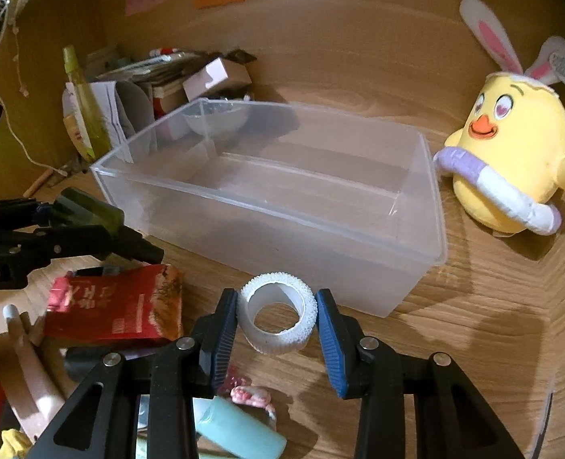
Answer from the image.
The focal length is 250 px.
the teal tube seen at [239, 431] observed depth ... 9.1 cm
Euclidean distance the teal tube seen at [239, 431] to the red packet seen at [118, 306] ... 11.0 cm
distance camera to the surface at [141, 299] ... 13.5 cm
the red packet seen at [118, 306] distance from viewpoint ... 13.4 cm
